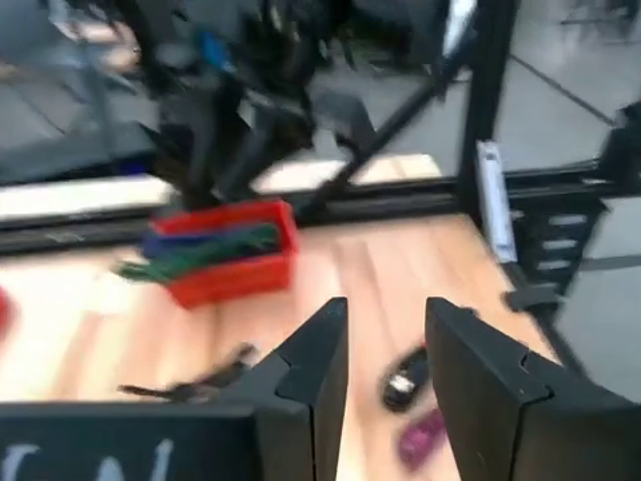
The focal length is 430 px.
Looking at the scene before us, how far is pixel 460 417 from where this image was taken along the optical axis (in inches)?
3.18

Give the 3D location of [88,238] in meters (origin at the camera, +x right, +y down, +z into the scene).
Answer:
(-0.302, -0.003, 0.585)

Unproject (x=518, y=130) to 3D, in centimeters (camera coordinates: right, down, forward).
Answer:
(133.3, -74.0, 281.3)

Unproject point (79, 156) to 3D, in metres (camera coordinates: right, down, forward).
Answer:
(-0.644, -0.224, 1.202)

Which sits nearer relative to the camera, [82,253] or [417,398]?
[417,398]

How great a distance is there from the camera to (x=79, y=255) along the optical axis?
579 mm

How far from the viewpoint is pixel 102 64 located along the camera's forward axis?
5.130 feet

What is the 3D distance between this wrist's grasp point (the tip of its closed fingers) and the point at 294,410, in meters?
0.059

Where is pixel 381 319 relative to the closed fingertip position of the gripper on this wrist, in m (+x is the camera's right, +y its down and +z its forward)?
(0.047, 0.064, 0.348)

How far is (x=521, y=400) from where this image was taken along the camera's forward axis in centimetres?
5.8

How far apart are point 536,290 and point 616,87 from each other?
3.804 metres

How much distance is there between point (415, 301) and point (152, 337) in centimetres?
28.3

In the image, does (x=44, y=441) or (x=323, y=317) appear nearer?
(x=44, y=441)

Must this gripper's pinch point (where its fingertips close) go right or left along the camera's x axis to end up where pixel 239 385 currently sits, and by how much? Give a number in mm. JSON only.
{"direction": "left", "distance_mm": 30}

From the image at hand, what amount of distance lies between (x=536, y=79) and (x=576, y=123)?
0.941 m

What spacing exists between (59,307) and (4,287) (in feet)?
0.298

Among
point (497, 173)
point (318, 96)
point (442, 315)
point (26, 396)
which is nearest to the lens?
point (442, 315)

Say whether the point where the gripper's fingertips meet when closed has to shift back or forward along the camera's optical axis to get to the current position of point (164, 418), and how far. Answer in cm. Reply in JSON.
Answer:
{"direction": "back", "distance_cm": 7.3}

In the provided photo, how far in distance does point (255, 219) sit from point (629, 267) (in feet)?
5.530

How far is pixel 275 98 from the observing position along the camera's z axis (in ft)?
0.992

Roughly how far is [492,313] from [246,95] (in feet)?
1.074

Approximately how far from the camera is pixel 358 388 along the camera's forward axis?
0.393 m

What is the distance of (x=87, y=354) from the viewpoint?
1.469 feet

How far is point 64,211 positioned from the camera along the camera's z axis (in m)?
0.650

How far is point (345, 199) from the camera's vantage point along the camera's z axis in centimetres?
61.9

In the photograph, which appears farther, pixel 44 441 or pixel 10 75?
pixel 10 75

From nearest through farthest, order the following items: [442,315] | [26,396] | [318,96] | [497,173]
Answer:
[442,315]
[318,96]
[26,396]
[497,173]
